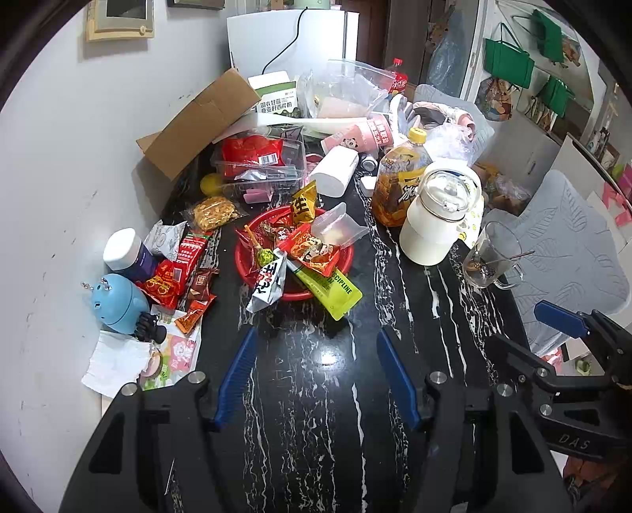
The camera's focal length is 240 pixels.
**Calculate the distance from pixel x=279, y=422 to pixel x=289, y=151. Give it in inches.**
roughly 20.8 in

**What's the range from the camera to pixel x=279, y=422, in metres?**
Looks like 0.273 m.

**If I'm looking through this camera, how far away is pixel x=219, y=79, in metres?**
The camera is 0.300 m from pixel x=219, y=79.

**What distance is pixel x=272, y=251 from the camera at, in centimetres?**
Looks like 33.3 cm.

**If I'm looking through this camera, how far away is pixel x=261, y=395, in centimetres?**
Close to 29.3 cm.

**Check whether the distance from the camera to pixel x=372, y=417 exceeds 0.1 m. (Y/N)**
Y

